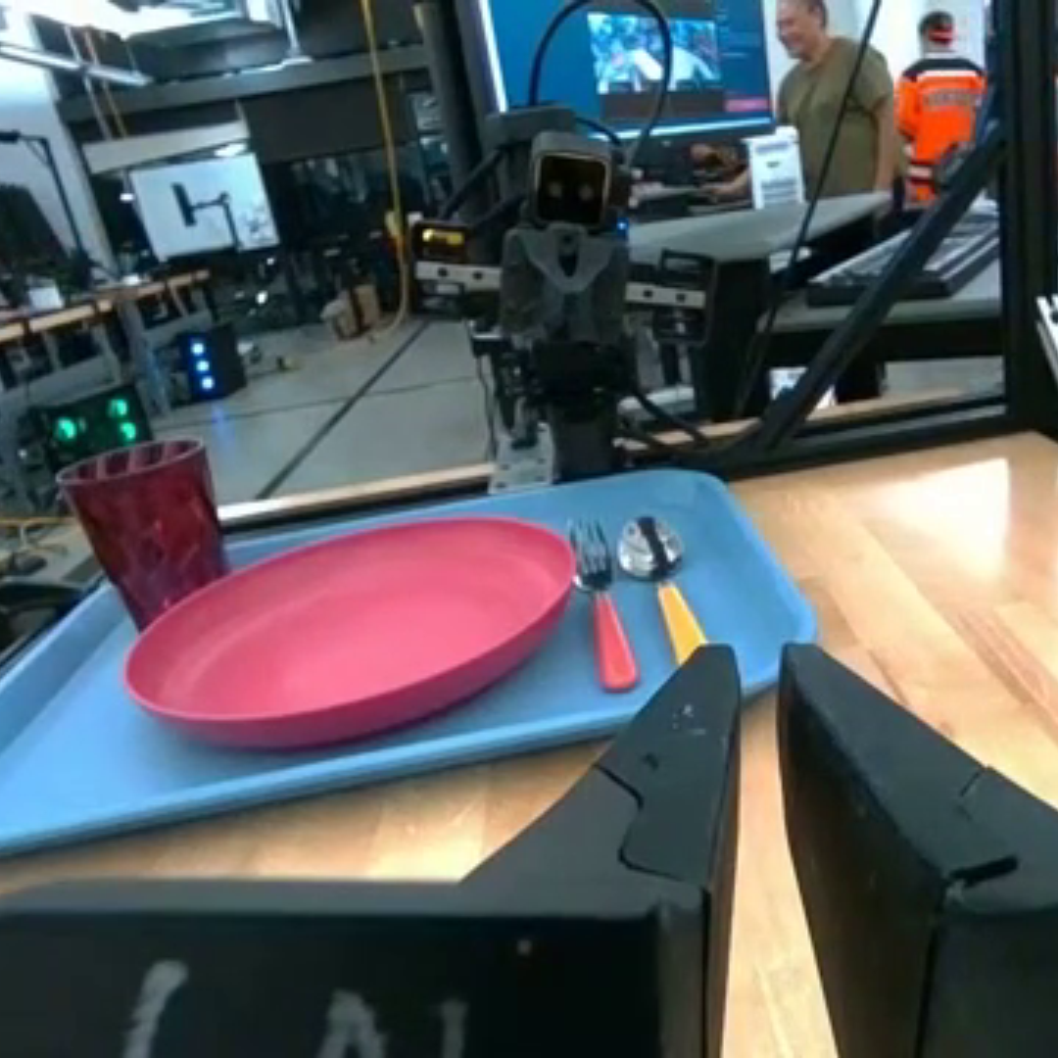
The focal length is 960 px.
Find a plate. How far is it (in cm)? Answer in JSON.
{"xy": [354, 633], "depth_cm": 57.4}
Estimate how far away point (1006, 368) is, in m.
0.777
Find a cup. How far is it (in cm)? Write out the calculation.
Pixel: (139, 489)
Edge pixels: (94, 553), (212, 494)
Apparent size = sqrt((212 - 94)^2 + (553 - 494)^2) = 132 px
Actual size: about 8.0 cm
Depth = focal length * actual size / apparent size = 960 * 8.0 / 132 = 58.2 cm
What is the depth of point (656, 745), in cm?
8.0
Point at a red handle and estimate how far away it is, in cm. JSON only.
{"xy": [609, 633], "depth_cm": 52.3}
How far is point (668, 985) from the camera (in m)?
0.043
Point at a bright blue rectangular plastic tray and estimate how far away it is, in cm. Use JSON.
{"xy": [54, 768], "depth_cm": 48.4}
